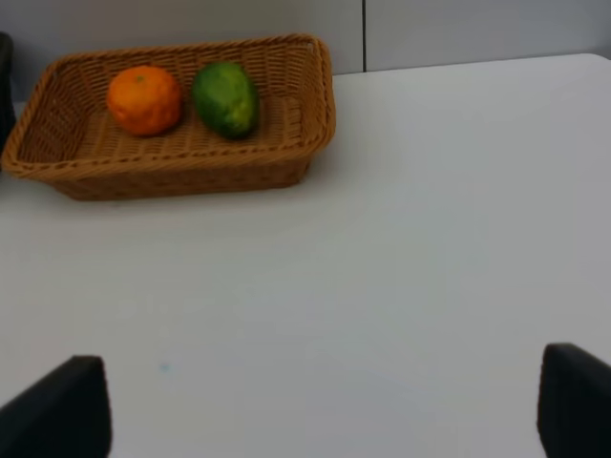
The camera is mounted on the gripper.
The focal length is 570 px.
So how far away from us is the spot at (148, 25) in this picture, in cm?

61.5 cm

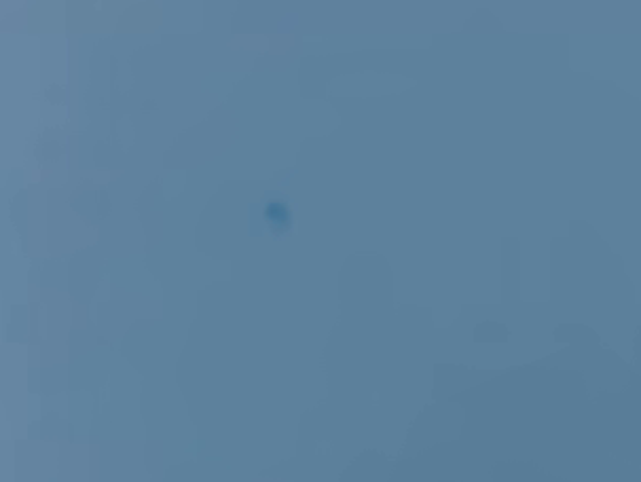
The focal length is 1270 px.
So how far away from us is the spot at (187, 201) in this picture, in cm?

41.0 cm

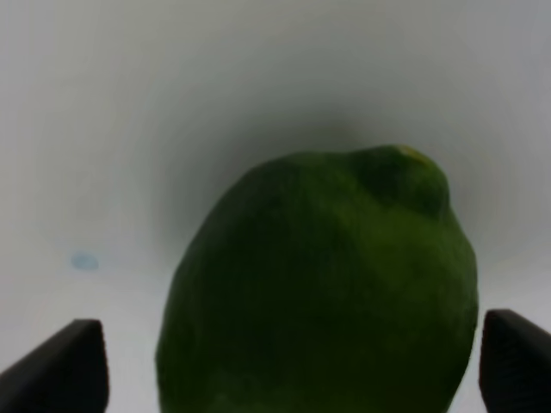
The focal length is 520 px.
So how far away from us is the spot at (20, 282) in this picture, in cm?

16.0 cm

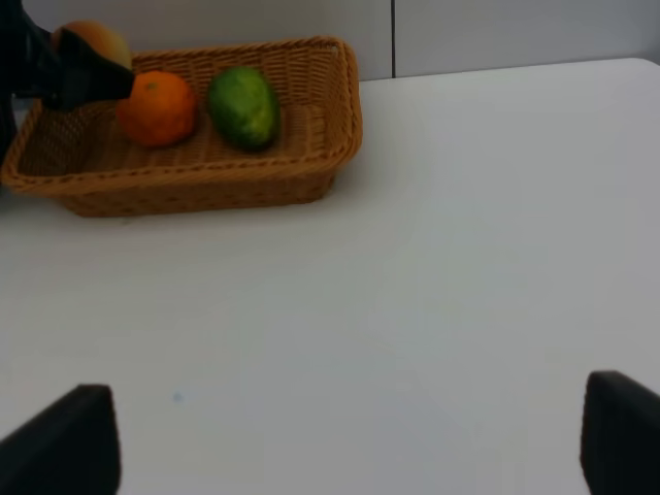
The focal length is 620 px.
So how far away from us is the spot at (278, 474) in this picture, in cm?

36.9 cm

